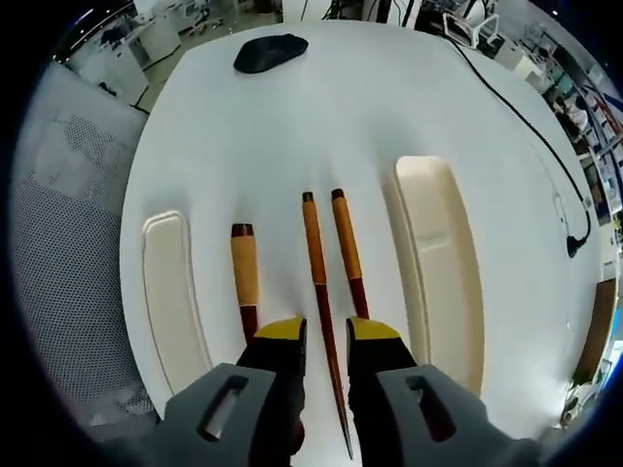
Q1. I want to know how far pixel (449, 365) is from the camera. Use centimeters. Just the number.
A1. 10.9

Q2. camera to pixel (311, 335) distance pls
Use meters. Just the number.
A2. 0.124

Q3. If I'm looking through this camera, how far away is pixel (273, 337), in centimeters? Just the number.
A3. 8.3

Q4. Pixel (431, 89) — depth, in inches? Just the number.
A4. 7.6

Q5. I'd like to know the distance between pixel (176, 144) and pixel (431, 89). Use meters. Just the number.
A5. 0.310

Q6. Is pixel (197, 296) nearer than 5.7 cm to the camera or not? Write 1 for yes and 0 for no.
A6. 0

